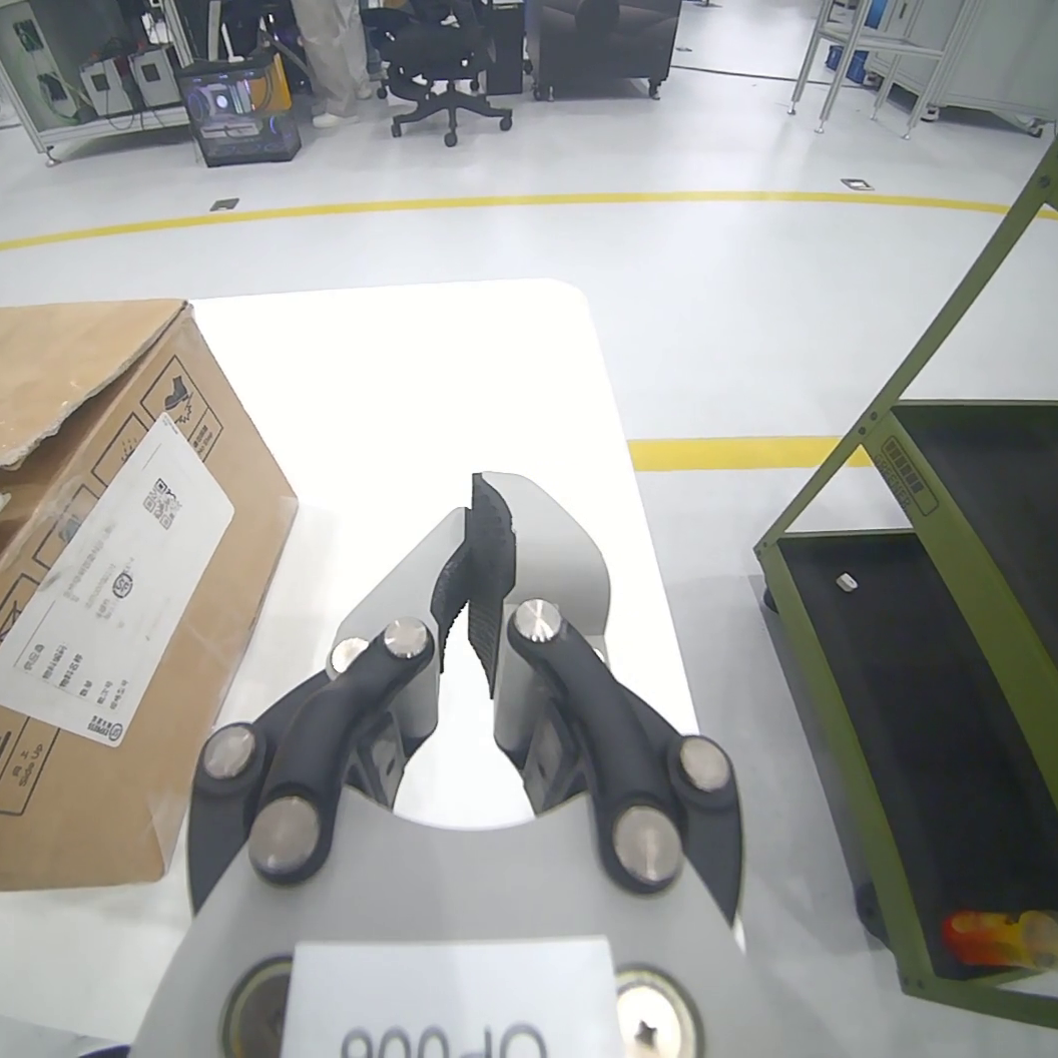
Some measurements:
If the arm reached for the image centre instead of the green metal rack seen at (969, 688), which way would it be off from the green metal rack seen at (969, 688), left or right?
left
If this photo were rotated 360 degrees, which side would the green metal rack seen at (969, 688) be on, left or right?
right
